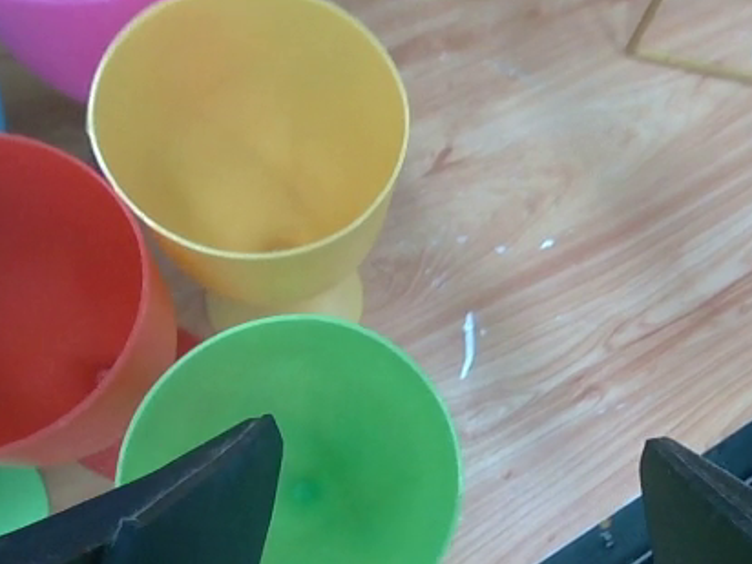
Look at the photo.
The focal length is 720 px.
**Tapping the yellow bowl at (250, 114) on its left edge sends it which way, away from the centre or toward the centre of the image?
[a] away from the centre [b] toward the centre**
[b]

**Which edge of the red cup at (22, 320), right or left as the camera sees it, should a person grab to hold it at the end farthest from the gripper?
[a] right [b] left**
[b]

